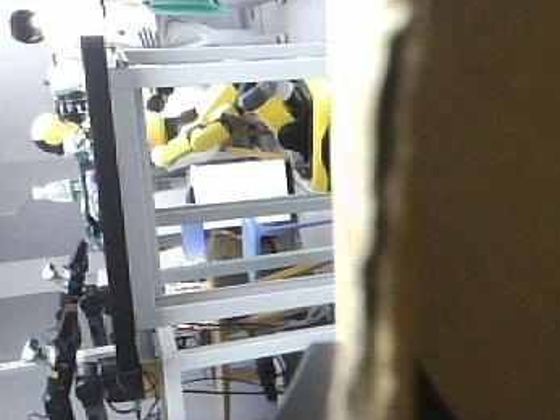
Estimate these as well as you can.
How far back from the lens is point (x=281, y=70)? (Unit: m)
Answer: The camera is 2.008m from point (x=281, y=70).
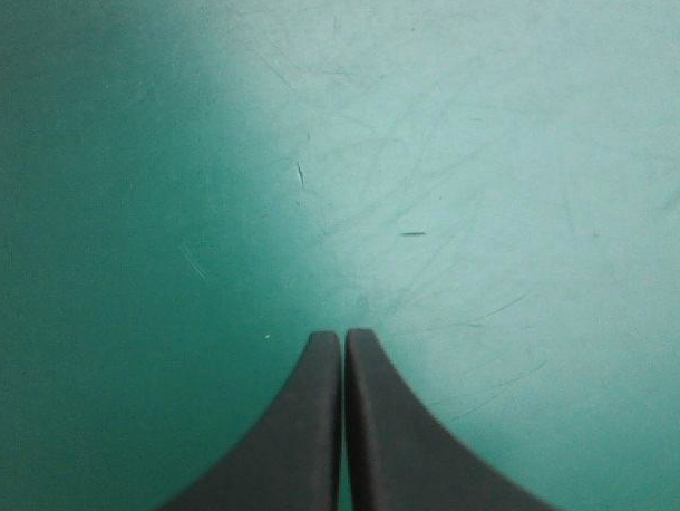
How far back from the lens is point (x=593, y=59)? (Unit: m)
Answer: The camera is 0.215m from point (x=593, y=59).
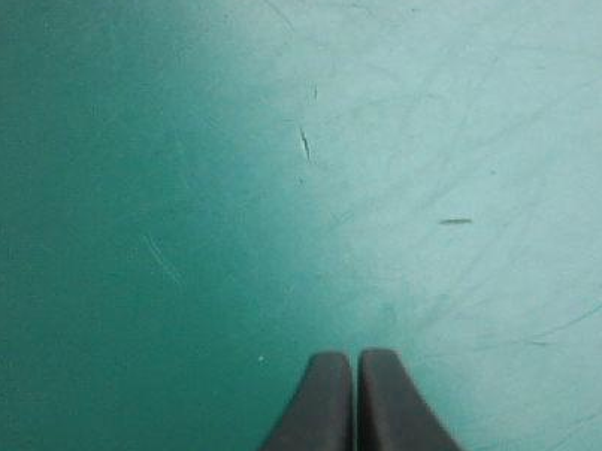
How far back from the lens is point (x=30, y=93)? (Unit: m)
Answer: The camera is 0.229m from point (x=30, y=93).
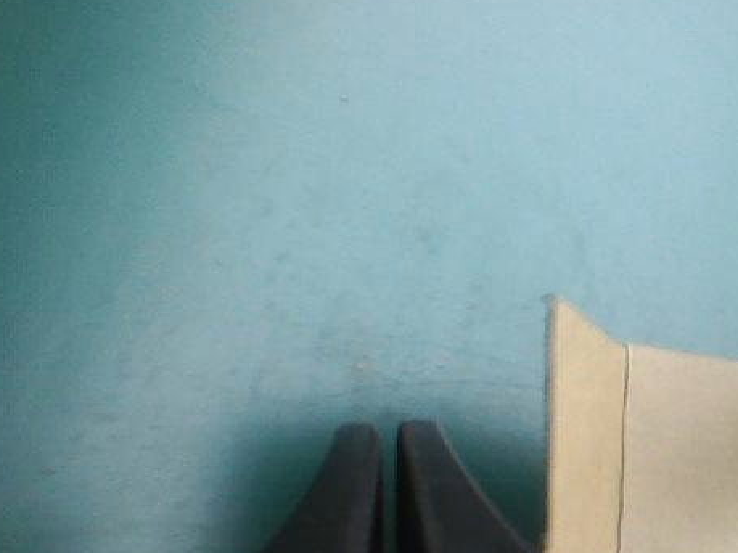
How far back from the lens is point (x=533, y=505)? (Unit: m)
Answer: The camera is 0.339m from point (x=533, y=505).
